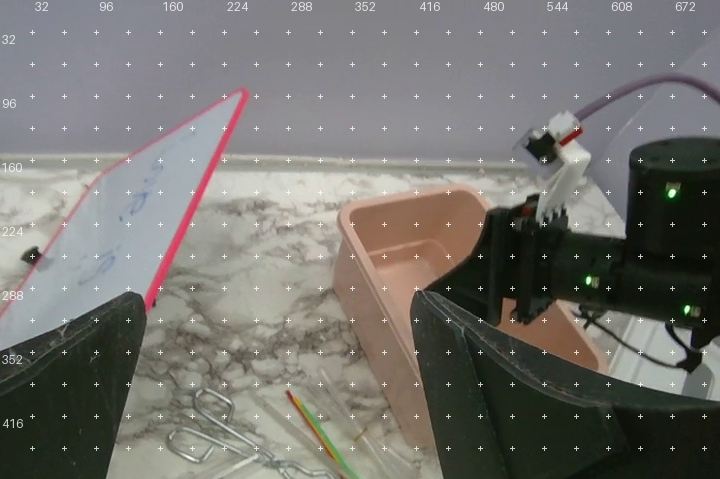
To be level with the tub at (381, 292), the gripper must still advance 0.196 metres.
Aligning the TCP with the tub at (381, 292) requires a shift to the right.
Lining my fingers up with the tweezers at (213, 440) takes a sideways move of 0.089 metres to the left.
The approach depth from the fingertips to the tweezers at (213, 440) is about 0.080 metres.
